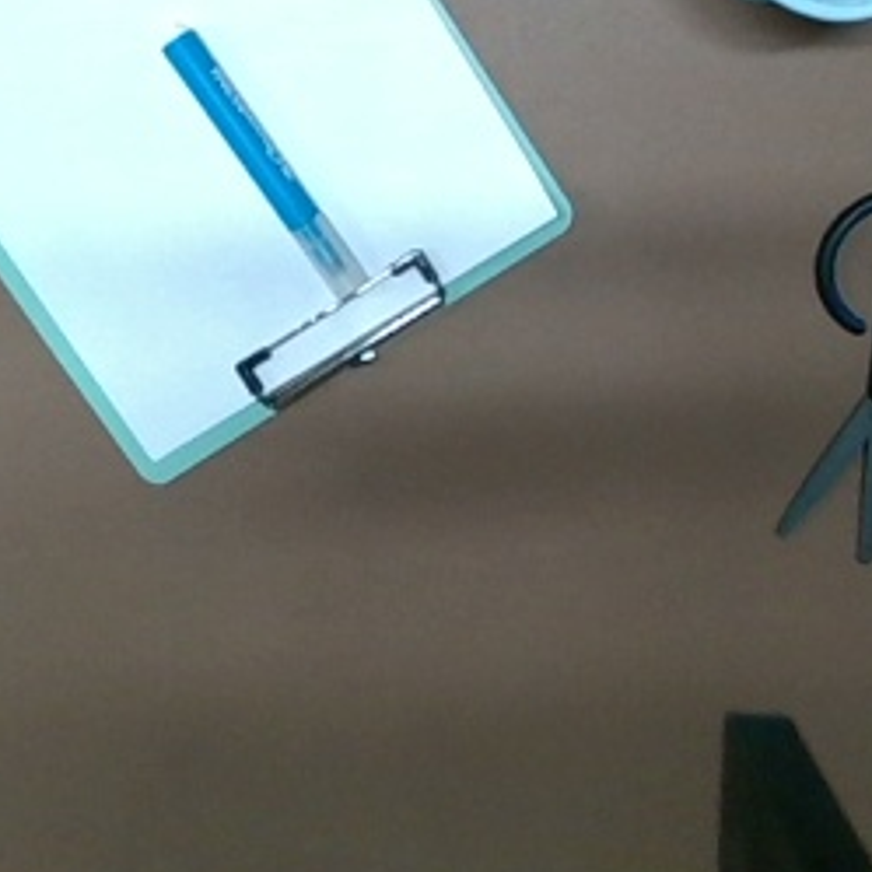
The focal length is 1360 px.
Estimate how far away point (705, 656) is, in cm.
60.5
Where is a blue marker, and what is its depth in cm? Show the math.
Location: (187, 54)
Endpoints: (177, 40), (356, 291)
Size in the image = √((356 - 177)² + (291 - 40)²) = 308 px
Actual size ≈ 12.8 cm
Depth = focal length · actual size / size in the image = 1360 · 12.8 / 308 = 56.5 cm
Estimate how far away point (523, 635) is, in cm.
60.7
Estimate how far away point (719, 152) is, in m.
0.57
